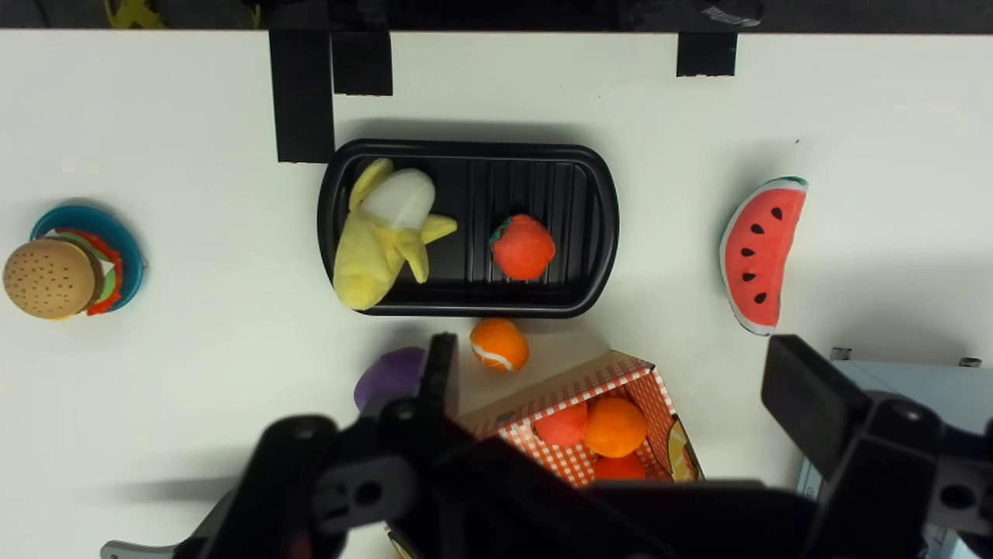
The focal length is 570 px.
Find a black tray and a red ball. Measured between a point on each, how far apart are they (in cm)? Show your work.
Black tray: pixel (575, 299), depth ≈ 51.4 cm
Red ball: pixel (618, 467), depth ≈ 53.8 cm
Difference in the image plane ≈ 16.6 cm
Depth difference = 53.8 - 51.4 = 2.4 cm
Distance = √(difference in the image plane² + depth difference²) = √(16.6² + 2.4²) = 16.8 cm
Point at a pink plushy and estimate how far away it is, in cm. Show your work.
Pixel: (561, 426)
Edge pixels: (538, 436), (586, 420)
Apparent span = √((586 - 538)² + (436 - 420)²) = 51 px
Real span ≈ 4.6 cm
Depth = focal length × real span / apparent span = 570 × 4.6 / 51 = 51.4 cm
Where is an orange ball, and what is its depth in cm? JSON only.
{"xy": [614, 426], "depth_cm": 51.7}
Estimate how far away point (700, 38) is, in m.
0.473
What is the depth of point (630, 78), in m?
0.481
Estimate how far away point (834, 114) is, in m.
0.494
